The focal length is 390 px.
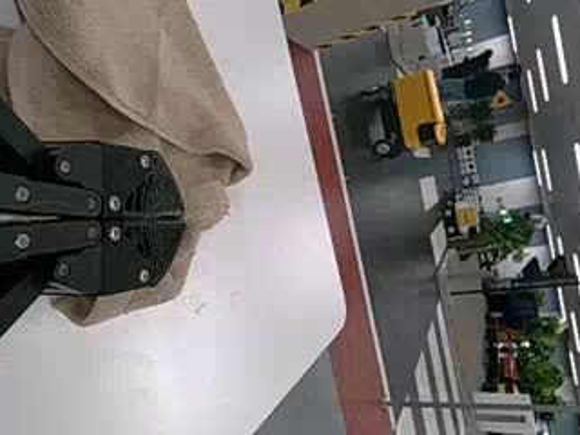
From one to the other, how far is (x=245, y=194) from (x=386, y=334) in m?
3.346

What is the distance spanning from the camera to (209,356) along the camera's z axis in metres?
0.357

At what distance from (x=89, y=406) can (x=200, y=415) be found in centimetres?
10.2

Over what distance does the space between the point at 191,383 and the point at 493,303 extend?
1384.3cm

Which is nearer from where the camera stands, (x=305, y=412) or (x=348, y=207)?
(x=305, y=412)

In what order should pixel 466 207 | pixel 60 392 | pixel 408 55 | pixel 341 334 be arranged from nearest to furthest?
pixel 60 392, pixel 341 334, pixel 408 55, pixel 466 207

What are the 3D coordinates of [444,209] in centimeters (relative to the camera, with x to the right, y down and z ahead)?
(345.4, -18.1, 854.5)

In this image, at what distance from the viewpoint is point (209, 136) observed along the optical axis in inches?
13.85

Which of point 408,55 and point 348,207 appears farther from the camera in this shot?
point 408,55

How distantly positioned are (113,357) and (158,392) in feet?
0.161

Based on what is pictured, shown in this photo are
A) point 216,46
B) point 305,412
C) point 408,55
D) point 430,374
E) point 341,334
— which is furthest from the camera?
point 408,55

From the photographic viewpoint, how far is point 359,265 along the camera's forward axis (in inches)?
125.10

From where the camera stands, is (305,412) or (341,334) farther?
(341,334)

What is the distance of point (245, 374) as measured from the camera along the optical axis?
1.295 ft

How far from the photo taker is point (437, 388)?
4659mm

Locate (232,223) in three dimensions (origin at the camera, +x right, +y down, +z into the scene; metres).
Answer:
(-0.059, 0.007, 0.419)

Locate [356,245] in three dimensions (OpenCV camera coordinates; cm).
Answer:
(54.3, 22.9, 318.7)

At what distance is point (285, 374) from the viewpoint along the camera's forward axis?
17.91 inches

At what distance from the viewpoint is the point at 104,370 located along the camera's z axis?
27.4cm

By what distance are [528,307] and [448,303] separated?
7.465m

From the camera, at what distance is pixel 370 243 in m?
3.571

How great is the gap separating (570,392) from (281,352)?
15.065 m

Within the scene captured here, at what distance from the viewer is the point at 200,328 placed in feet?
1.163
